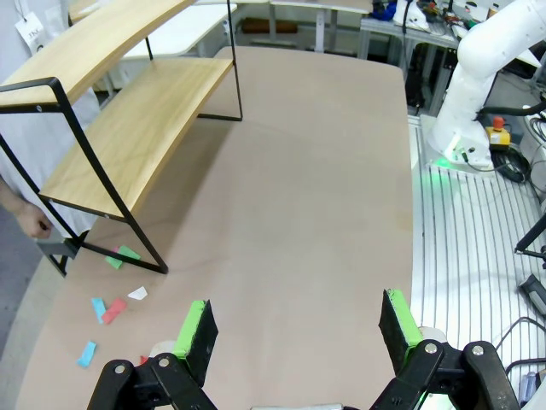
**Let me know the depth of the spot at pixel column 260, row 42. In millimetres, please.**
2940 millimetres

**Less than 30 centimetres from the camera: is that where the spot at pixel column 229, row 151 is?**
No

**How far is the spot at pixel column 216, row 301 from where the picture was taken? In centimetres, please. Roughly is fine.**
46 centimetres

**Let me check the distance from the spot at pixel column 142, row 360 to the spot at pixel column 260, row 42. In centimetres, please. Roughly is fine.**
323 centimetres

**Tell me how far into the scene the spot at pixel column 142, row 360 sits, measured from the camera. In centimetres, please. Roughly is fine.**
40 centimetres

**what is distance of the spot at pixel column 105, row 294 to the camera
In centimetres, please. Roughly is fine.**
46 centimetres

